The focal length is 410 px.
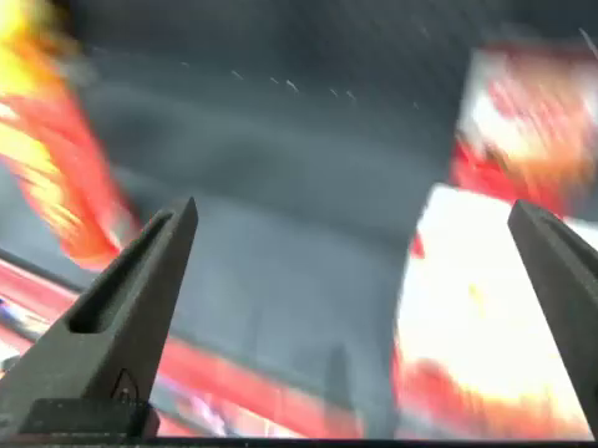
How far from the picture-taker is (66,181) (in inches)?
13.78

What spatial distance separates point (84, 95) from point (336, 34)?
0.387 metres

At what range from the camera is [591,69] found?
33.5 cm

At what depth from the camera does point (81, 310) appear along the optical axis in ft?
0.272

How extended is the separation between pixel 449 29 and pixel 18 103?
354mm

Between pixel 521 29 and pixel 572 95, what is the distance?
7.7 cm

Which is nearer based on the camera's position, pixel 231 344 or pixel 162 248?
pixel 162 248

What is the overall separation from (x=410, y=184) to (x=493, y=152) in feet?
0.289

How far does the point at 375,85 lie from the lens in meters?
0.425

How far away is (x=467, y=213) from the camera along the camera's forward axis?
21.3 cm

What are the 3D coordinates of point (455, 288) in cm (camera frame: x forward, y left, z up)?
(22.5, -8.8, -3.6)

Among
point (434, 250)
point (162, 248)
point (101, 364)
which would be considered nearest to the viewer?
point (101, 364)

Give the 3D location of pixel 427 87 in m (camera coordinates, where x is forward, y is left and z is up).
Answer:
(0.406, -0.131, 0.139)

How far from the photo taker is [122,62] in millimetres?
539

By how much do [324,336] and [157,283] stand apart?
0.749 feet

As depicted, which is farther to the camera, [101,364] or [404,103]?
[404,103]

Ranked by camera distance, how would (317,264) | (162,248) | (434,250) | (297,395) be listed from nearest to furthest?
(162,248) → (434,250) → (297,395) → (317,264)

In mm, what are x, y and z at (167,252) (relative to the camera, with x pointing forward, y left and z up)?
(101, 32, -7)

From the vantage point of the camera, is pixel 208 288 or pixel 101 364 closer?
pixel 101 364

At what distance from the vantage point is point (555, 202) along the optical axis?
0.401m

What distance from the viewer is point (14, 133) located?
316 mm

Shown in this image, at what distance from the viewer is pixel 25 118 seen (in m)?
0.310

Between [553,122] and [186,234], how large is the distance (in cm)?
38.2
